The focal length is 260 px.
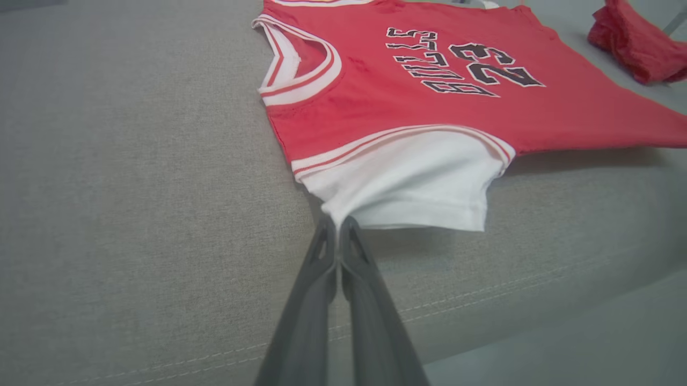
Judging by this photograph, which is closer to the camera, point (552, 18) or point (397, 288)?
point (397, 288)

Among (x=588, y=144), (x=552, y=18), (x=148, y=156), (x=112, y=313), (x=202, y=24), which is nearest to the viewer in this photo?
(x=112, y=313)

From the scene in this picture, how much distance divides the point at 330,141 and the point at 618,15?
503mm

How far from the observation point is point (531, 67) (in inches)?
11.81

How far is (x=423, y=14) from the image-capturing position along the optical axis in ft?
1.160

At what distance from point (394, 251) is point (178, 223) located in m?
0.143

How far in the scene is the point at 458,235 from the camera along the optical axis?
0.194 meters

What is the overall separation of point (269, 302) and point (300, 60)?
22.0 cm

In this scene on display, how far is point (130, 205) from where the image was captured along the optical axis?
0.168 meters

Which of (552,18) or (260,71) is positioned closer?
(260,71)

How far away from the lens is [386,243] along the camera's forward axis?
183 millimetres

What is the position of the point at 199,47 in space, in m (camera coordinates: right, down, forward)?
(-0.140, -0.154, 0.254)

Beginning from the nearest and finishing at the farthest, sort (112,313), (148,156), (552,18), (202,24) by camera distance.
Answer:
(112,313)
(148,156)
(202,24)
(552,18)

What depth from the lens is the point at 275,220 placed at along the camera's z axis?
17.7cm

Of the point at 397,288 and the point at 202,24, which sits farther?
the point at 202,24

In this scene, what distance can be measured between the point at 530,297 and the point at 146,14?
0.472m

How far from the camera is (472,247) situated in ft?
0.632

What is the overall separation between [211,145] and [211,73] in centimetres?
8.6

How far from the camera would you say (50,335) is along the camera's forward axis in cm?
13.6

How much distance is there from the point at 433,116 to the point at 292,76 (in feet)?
0.421

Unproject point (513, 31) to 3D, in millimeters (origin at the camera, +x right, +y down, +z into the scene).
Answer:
(243, -245, 361)

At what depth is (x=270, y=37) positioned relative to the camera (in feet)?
0.885

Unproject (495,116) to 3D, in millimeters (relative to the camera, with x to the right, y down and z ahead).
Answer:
(136, -79, 231)
